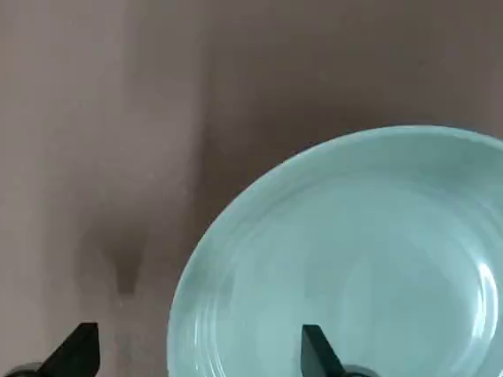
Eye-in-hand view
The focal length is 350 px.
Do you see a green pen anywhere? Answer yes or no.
no
Where in the image do you see the green plate, and how far from the camera (in cm)? Not visible? Then just say 'skip'.
(x=362, y=284), 16.9 cm
